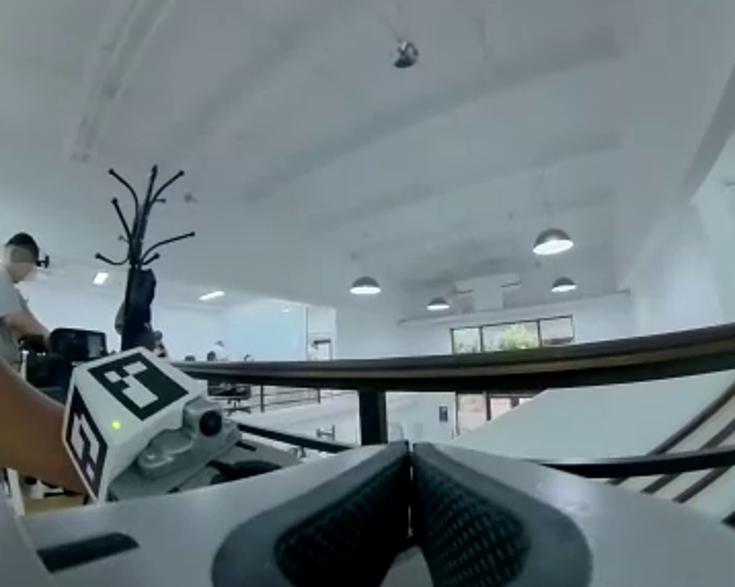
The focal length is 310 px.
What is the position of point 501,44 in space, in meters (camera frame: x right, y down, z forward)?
(1.354, -2.655, 2.526)

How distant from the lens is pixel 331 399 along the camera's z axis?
262.25 inches

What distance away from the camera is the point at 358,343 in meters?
7.48

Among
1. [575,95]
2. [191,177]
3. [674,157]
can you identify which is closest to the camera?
[674,157]

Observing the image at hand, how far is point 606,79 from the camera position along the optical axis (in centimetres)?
262.6

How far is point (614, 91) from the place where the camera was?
2759mm

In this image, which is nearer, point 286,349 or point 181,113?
point 181,113

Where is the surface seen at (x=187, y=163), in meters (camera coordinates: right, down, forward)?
(-2.898, -2.039, 4.437)

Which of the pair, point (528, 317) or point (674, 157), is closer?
point (674, 157)

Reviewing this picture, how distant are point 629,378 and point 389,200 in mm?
5570

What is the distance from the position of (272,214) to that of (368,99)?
339.6 cm

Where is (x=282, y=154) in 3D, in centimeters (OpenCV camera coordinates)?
(-132.7, -209.2, 444.5)

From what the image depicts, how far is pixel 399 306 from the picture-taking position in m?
7.82

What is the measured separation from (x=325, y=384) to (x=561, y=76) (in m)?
4.17

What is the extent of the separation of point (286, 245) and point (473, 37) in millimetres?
5658

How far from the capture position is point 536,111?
3.36m

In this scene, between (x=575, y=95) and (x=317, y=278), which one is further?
(x=317, y=278)

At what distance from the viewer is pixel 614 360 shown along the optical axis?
1.363 ft

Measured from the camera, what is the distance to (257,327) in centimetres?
753.2

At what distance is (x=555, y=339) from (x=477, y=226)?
11.895ft

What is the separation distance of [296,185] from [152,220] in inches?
128.26

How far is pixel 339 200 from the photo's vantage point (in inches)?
222.97

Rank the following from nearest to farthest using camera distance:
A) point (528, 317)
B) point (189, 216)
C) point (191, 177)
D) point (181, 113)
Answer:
point (181, 113) → point (191, 177) → point (189, 216) → point (528, 317)
